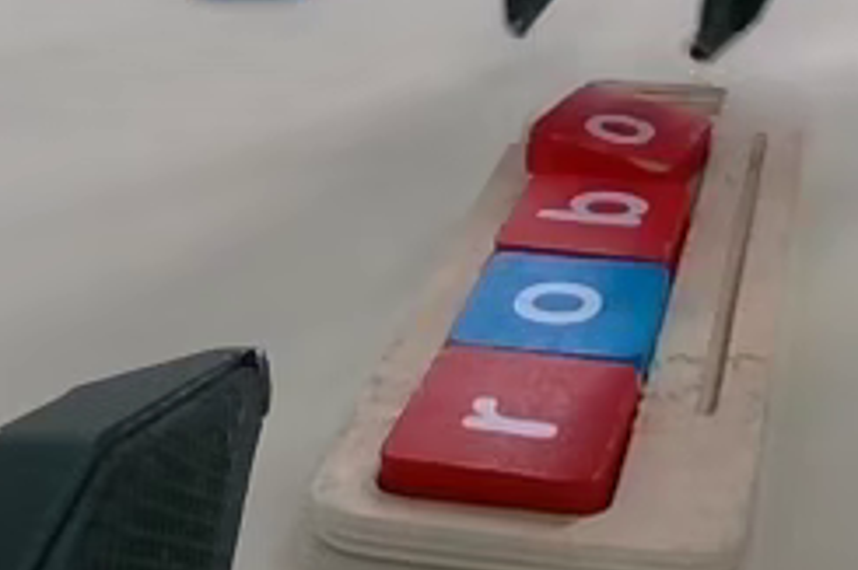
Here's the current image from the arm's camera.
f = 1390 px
1. Grasp planning: width of the red block located at <506, 431>? Report lengths in cm. Format: JSON
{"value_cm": 3.2}
2. For my depth test, please say which of the wooden tray located at <677, 529> and the blue block located at <537, 302> is the farther object. Format: JSON
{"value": "blue block"}
3. i need the depth for the red block located at <506, 431>
Report lengths in cm. Format: JSON
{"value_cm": 18.6}
